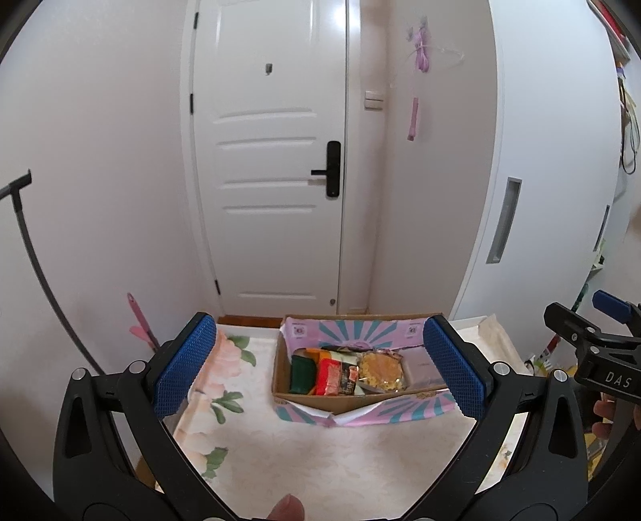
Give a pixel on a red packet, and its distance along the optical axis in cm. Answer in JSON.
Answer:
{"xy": [333, 377], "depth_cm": 34.8}

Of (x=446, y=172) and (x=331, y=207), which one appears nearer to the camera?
(x=446, y=172)

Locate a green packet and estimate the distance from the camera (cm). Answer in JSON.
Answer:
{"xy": [303, 373], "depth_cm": 39.7}

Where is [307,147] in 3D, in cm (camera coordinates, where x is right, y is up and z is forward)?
(-6.2, 44.4, 107.8)

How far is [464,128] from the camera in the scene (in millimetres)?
426

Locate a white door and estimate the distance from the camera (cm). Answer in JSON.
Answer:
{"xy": [273, 160], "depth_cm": 110.3}

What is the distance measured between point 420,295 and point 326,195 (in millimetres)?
676

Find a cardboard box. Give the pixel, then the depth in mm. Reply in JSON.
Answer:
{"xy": [341, 405], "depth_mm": 292}

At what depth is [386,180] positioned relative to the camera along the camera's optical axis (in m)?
1.080

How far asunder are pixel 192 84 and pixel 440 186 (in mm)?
1166

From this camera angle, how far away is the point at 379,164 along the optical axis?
1.117 meters

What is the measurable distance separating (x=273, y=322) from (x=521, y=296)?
136.8 cm

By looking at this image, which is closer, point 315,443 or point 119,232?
point 315,443

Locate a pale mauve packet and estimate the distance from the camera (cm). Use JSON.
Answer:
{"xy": [421, 367], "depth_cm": 39.0}

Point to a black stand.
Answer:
[24,241]

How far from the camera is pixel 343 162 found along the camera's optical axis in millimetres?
1113

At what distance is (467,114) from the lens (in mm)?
405

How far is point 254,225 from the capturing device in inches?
49.19

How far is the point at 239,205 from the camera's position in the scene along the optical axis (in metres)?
1.199

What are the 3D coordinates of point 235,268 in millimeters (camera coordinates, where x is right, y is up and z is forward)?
(-495, -142, 1367)

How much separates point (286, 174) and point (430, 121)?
28.53 inches

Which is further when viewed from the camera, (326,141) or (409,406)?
(326,141)

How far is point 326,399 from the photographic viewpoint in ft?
0.941
